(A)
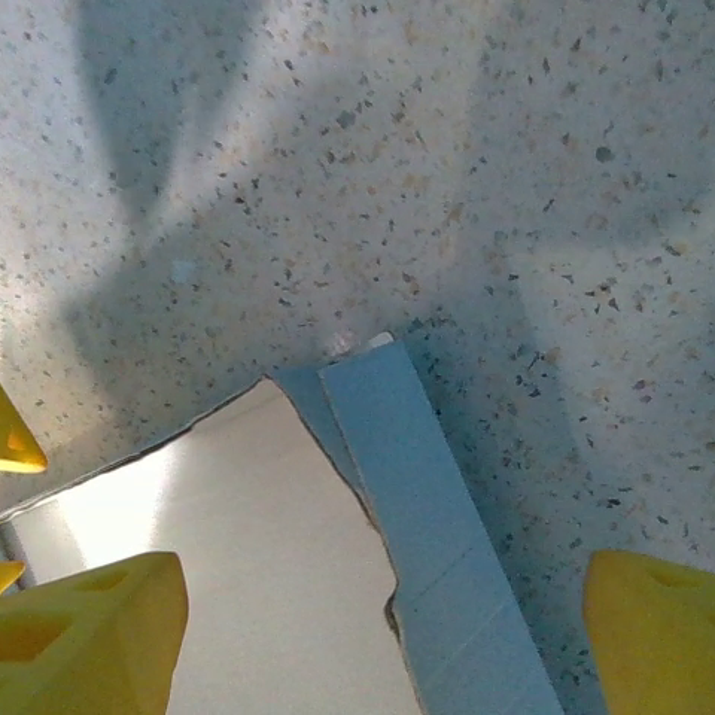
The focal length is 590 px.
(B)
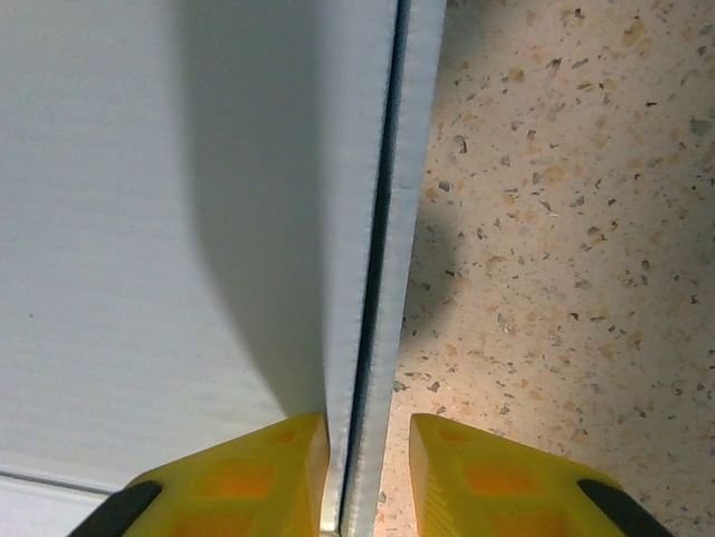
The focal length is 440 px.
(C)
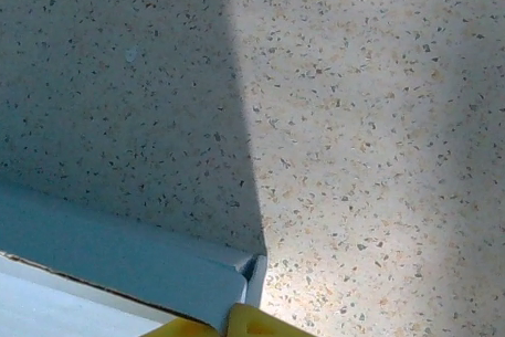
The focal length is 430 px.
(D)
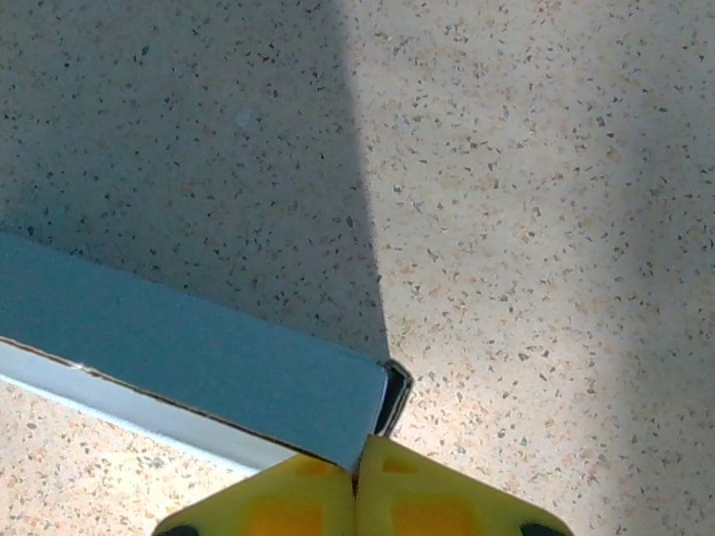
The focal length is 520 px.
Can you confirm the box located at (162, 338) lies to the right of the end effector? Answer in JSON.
{"result": false}
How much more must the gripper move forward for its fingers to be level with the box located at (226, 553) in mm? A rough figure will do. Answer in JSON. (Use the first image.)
{"result_mm": 78}
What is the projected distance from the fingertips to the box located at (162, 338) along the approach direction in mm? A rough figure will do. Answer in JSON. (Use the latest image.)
{"result_mm": 29}
